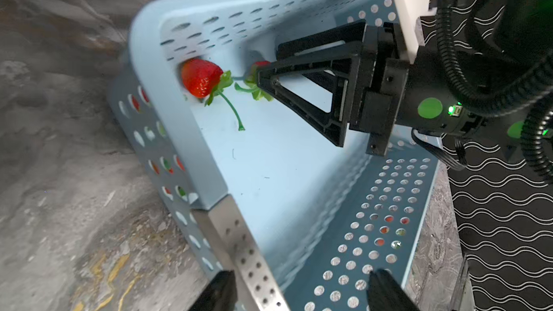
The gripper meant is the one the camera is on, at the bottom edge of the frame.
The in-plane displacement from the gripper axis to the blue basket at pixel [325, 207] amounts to 2.1 centimetres right and 9.8 centimetres down.
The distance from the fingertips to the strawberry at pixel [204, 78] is 13.4 centimetres.
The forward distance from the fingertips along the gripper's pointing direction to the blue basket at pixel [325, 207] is 15.4 centimetres.
